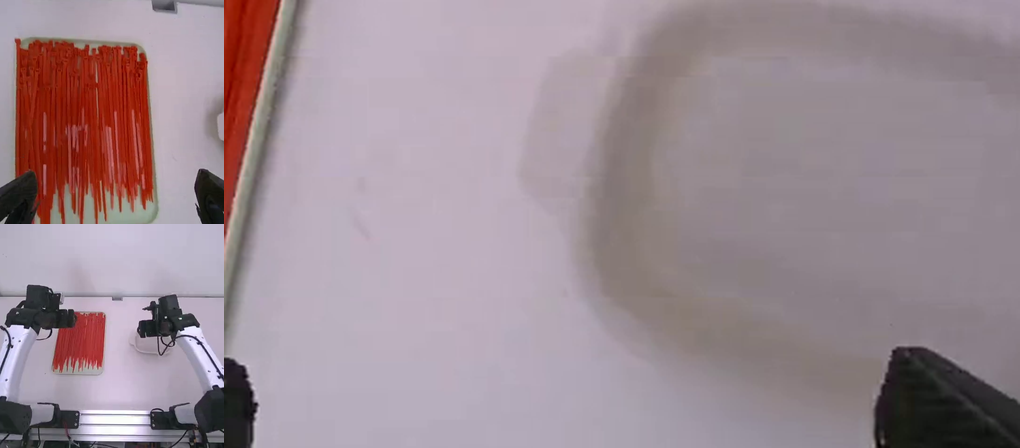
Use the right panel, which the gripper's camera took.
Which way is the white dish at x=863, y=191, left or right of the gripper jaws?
The white dish at x=863, y=191? right.

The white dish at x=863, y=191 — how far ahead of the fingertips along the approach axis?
About 6.8 in along the axis.

